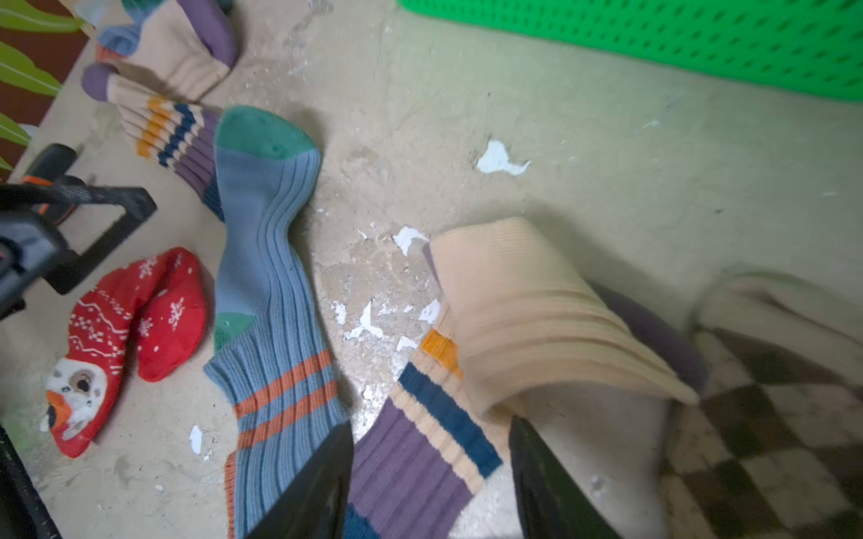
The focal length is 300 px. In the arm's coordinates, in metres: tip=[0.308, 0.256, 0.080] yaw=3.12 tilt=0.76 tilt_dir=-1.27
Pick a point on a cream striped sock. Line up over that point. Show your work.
Cream striped sock: at (420, 466)
Where the gripper would land: (468, 405)
Gap right in the image ≈ -0.026 m
Gap up in the image ≈ -0.030 m
Image right, in the arm's axes = (cos(yaw), sin(yaw)) = (cos(3.12), sin(3.12)) = (-1.000, 0.022)
Image up, in the arm's axes = (-sin(yaw), cos(yaw)) = (-0.022, -1.000)
Move = gap right × image right + gap up × image up = -0.026 × (-1.000, 0.022) + (-0.030) × (-0.022, -1.000) = (0.027, 0.029) m
Goal = tip + move = (0.308, 0.256) + (0.027, 0.029) = (0.335, 0.285) m
Length of the move = √(0.027² + 0.029²) = 0.040 m
Lined up before moving (within 0.02 m)? 0.040 ≥ 0.02, so no
